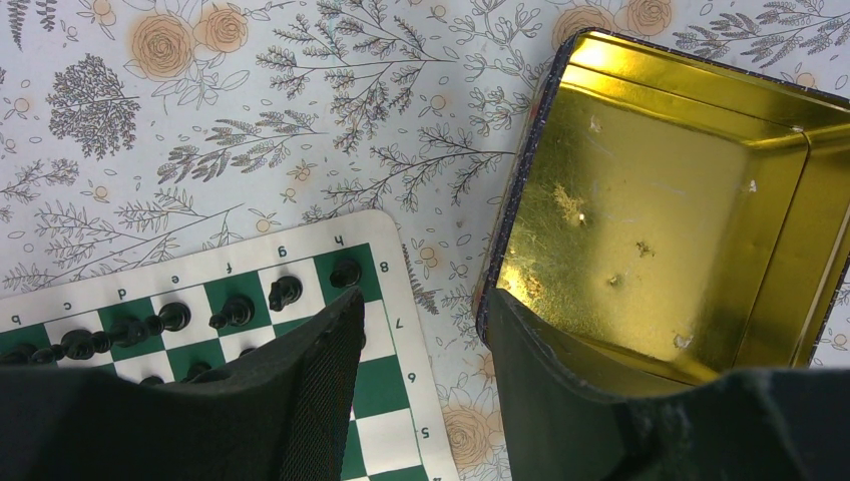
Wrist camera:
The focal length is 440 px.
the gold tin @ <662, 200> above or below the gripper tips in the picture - Above.
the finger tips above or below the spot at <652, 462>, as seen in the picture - Above.
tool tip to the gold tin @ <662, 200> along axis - 4.3 inches.
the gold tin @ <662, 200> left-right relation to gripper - Right.
